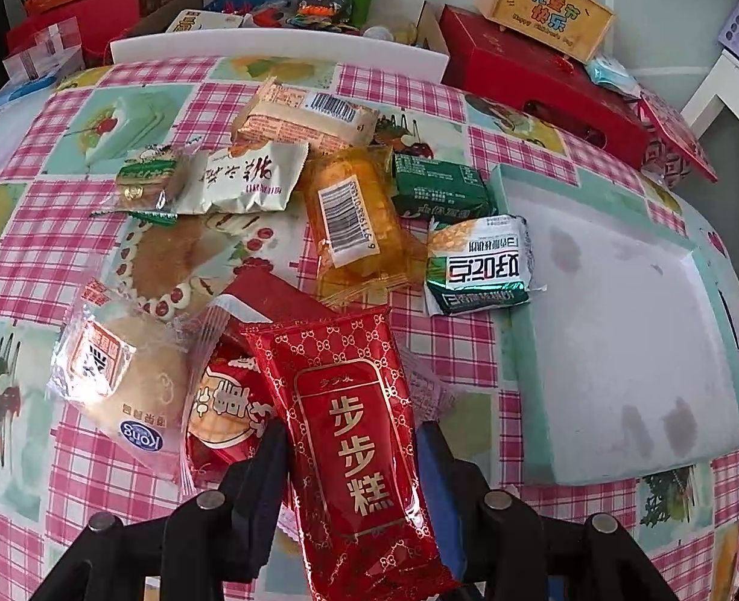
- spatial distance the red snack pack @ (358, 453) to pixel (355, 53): 395 millimeters.
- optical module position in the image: No optical module in view.
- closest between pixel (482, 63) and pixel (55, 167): Pixel (55, 167).
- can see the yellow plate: No.
